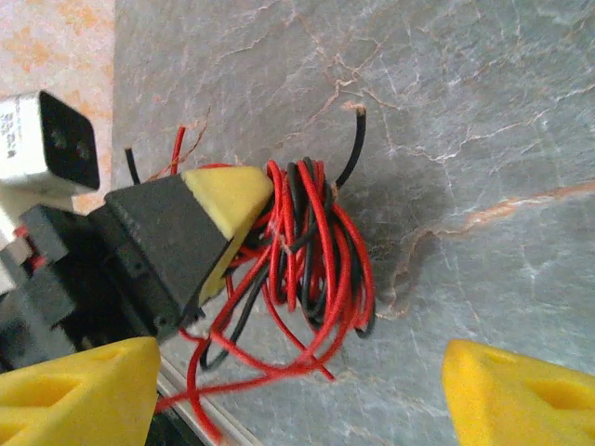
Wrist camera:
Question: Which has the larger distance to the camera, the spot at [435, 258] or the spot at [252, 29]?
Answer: the spot at [252, 29]

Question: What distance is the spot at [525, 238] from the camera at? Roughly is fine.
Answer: 0.13 meters

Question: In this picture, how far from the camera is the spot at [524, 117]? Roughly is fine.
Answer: 0.13 meters

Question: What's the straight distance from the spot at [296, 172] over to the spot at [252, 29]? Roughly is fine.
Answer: 0.17 meters

